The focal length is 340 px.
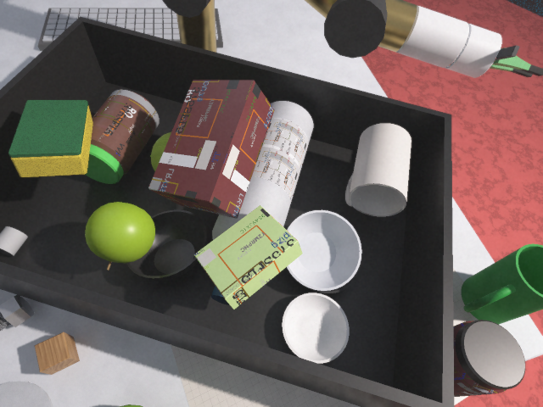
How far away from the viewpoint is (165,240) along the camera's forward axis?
0.482 meters

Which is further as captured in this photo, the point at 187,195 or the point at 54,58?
the point at 54,58

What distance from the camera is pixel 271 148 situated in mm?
480

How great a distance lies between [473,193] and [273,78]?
166.8cm

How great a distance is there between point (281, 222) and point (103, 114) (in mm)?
302

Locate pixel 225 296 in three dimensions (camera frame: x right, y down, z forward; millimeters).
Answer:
(-45, 91, 335)

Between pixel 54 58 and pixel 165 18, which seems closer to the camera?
pixel 54 58

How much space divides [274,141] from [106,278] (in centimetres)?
29.3

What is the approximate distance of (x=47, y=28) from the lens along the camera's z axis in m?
0.687

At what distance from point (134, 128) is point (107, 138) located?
4.5cm

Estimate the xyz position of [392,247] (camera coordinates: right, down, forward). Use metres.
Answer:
(0.182, 0.066, 0.516)

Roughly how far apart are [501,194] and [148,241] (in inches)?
77.81

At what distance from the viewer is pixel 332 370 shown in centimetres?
31.1

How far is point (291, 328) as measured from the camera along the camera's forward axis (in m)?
0.433

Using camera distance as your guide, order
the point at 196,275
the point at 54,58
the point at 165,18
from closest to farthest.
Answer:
the point at 196,275
the point at 54,58
the point at 165,18

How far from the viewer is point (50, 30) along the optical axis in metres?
0.685

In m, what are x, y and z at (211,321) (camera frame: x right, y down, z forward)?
(-0.076, 0.150, 0.435)

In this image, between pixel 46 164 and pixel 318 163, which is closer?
pixel 46 164

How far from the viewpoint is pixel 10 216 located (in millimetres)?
484

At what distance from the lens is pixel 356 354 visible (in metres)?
0.431

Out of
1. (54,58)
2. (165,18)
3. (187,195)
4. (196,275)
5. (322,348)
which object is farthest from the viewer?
(165,18)

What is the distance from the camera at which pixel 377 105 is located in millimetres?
520

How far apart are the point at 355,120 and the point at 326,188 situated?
0.392 ft
